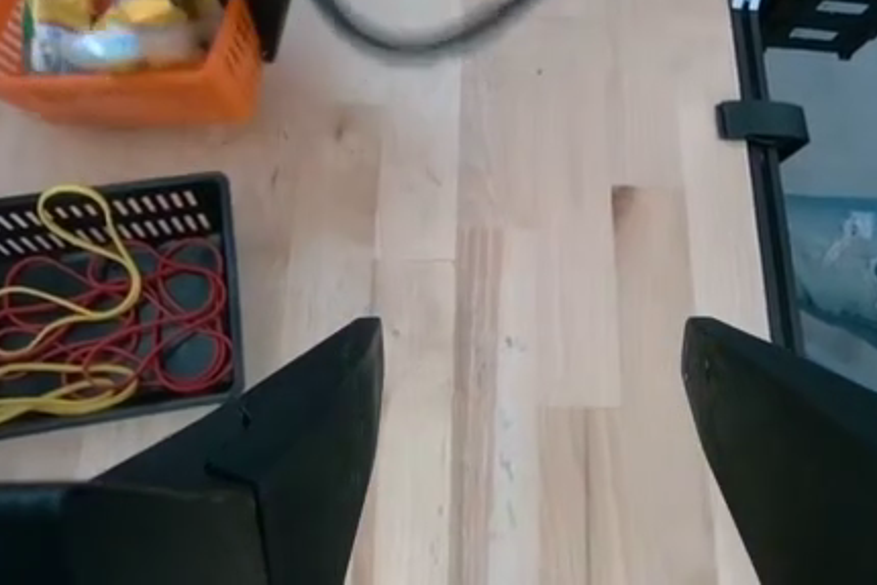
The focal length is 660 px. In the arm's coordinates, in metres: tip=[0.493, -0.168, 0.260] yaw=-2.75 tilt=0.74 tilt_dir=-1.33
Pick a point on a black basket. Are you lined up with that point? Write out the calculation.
Black basket: at (56, 310)
Going straight down, the gripper lands at: (426, 444)
Gap right in the image ≈ -0.197 m
Gap up in the image ≈ 0.064 m
Image right, in the arm's axes = (cos(yaw), sin(yaw)) = (cos(-2.75), sin(-2.75)) = (-0.924, -0.382)
Image up, in the arm's axes = (-sin(yaw), cos(yaw)) = (0.382, -0.924)
Move = gap right * image right + gap up * image up = -0.197 * (-0.924, -0.382) + 0.064 * (0.382, -0.924) = (0.206, 0.016) m
Target = tip + move = (0.493, -0.168) + (0.206, 0.016) = (0.699, -0.152) m
Distance to move = sqrt(0.206^2 + 0.016^2) = 0.207 m
Lined up (within 0.02 m)? 0.207 >= 0.02, so no
